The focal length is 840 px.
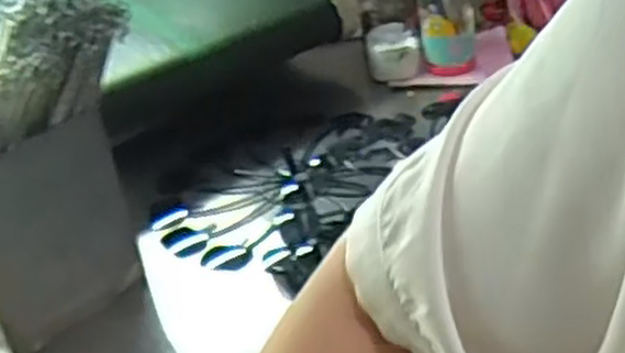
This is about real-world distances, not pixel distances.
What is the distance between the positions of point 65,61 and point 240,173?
339 millimetres

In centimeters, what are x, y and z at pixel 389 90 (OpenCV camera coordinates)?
(11.1, -12.4, 120.5)

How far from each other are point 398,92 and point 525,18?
0.745ft

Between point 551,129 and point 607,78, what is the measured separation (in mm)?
28

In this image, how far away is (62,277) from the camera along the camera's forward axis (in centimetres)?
83.1

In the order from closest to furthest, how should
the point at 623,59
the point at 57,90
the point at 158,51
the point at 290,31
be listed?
1. the point at 623,59
2. the point at 57,90
3. the point at 158,51
4. the point at 290,31

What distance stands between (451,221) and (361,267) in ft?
0.206

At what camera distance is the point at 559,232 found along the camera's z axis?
27.3 cm

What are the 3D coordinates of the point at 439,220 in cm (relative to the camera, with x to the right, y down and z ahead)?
(4.7, 1.6, 31.0)

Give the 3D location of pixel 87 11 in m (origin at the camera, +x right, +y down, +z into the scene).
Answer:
(-0.188, -0.140, 0.731)

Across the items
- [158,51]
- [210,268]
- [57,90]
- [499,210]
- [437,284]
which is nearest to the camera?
[499,210]

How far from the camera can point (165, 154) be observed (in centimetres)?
105.2

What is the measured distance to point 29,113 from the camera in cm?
74.0

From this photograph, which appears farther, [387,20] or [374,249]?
[387,20]

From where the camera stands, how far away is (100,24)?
741 millimetres

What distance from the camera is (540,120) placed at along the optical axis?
27.0 cm

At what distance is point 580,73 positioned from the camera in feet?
0.827

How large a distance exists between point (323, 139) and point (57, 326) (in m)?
0.395

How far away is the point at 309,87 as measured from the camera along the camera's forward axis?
3.903ft

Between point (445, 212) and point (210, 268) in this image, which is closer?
point (445, 212)

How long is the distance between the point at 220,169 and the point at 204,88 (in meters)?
0.116

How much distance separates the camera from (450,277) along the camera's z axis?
12.07 inches

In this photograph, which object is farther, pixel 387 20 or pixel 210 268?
pixel 387 20
